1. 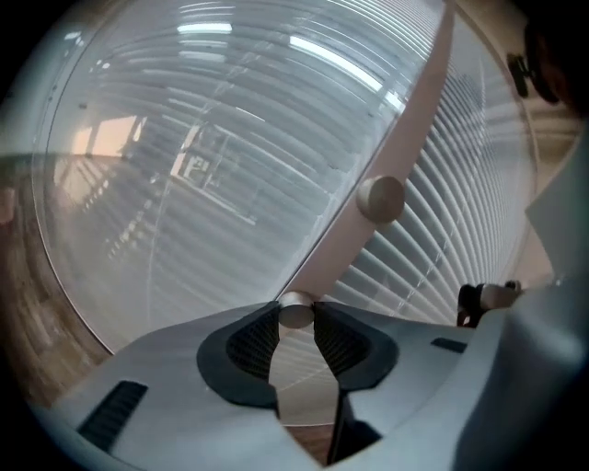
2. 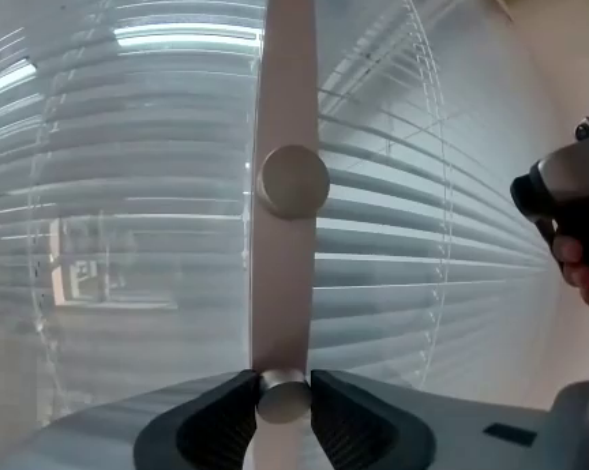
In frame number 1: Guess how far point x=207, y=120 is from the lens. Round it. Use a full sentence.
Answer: The depth at point x=207, y=120 is 0.10 m.
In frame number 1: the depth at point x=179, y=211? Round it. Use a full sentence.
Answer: The estimated depth of point x=179, y=211 from the camera is 0.12 m.
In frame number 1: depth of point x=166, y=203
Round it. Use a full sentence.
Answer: The camera is separated from point x=166, y=203 by 0.11 m.
